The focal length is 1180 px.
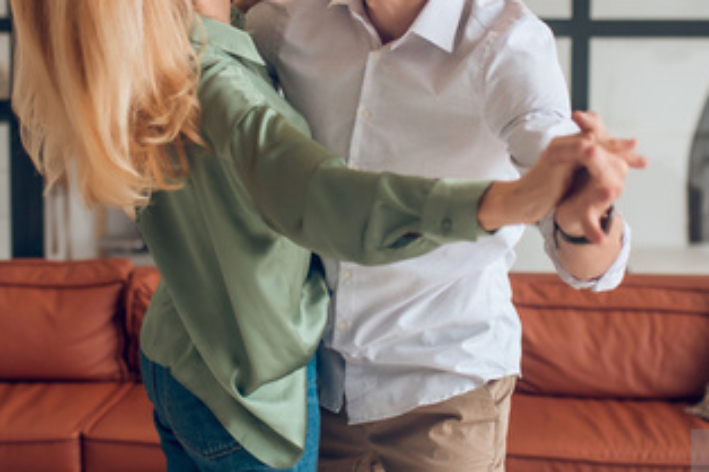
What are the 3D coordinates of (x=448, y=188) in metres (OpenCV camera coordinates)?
(0.09, -0.04, 1.10)

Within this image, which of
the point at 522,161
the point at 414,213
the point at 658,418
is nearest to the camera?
the point at 414,213

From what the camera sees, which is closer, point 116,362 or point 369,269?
point 369,269

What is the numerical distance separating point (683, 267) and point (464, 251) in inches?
117

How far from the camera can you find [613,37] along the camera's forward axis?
4265 millimetres

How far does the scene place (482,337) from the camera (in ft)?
5.21

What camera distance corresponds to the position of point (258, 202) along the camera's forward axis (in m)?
1.21

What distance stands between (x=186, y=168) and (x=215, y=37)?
0.18 metres

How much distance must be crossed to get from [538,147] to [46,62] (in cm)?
57

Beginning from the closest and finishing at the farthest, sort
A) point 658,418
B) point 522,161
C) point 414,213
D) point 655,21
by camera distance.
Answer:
1. point 414,213
2. point 522,161
3. point 658,418
4. point 655,21

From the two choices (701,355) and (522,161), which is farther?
(701,355)

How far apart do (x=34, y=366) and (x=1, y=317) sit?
0.17 meters

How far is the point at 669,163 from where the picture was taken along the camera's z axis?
4.31 meters

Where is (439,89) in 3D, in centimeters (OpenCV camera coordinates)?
(11, -19, 152)

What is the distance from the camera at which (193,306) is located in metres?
1.39

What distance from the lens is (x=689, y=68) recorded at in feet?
14.0

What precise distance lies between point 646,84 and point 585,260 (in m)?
3.16

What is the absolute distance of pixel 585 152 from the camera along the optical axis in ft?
3.40

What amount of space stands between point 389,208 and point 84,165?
0.37 meters

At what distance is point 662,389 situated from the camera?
310cm

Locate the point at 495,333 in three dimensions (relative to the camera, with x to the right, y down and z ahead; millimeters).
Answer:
(190, 130, 1605)

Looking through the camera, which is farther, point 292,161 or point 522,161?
point 522,161

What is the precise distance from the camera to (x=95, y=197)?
1.33 metres
